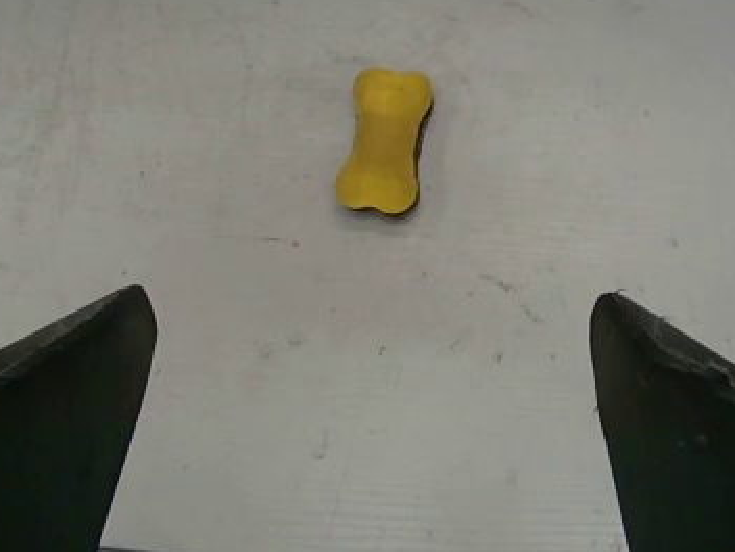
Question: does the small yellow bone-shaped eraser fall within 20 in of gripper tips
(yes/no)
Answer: Yes.

